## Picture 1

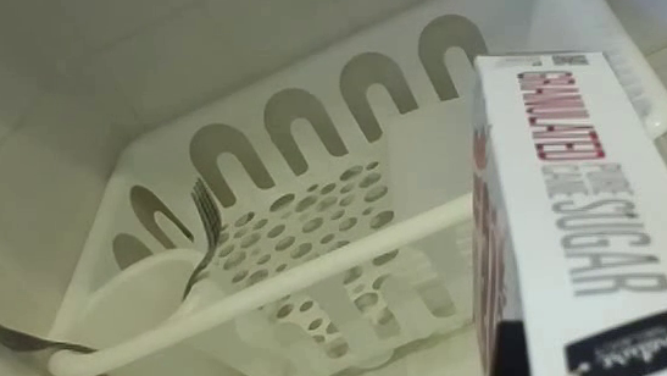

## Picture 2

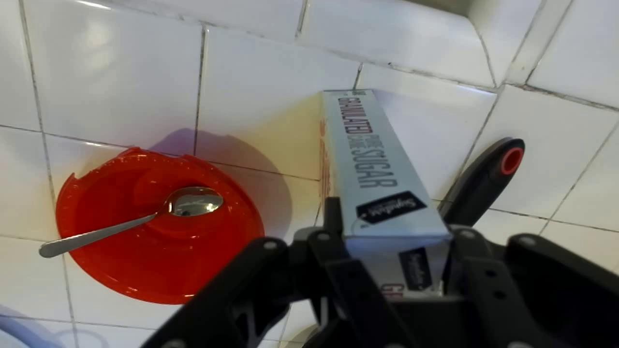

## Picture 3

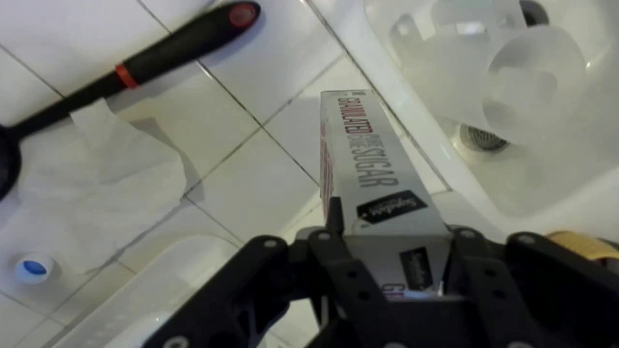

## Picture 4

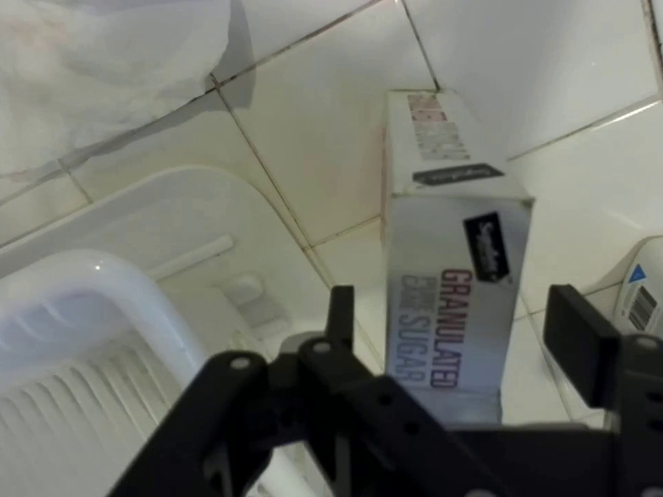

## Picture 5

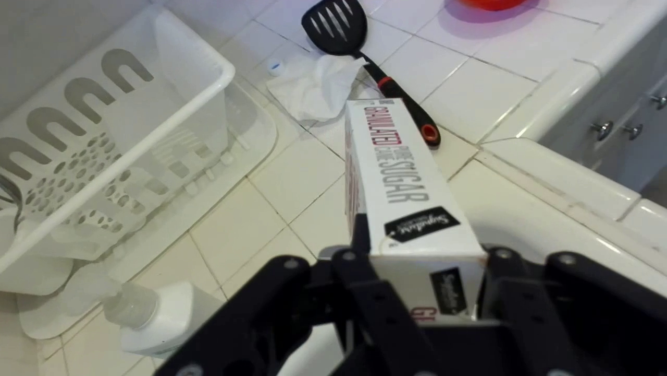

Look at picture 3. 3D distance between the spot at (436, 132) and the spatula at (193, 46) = 10.2 inches
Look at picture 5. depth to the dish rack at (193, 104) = 19.1 inches
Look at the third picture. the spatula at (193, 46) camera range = 12.1 inches
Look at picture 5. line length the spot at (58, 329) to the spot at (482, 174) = 24.0 inches
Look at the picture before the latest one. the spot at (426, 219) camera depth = 5.1 inches
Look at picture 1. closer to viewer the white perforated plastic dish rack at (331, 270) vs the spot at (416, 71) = the white perforated plastic dish rack at (331, 270)
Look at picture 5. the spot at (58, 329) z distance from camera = 21.5 inches
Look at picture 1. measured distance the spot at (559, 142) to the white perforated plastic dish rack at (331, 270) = 14.7 inches
